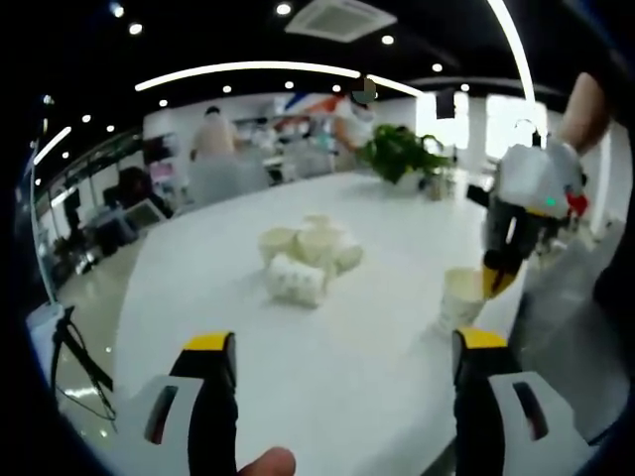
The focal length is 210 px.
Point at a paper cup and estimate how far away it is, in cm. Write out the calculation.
Position in the image: (276, 240)
Edges: (260, 252), (295, 235)
Size in the image = sqrt((295 - 260)**2 + (252 - 235)**2) = 39 px
Real size ~ 7.1 cm
Distance from the camera = focal length * real size / size in the image = 210 * 7.1 / 39 = 38.2 cm
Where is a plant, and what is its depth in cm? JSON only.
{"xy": [395, 153], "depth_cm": 73.6}
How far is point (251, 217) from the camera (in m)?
0.728
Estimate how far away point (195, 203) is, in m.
0.910
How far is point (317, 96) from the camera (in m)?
4.666
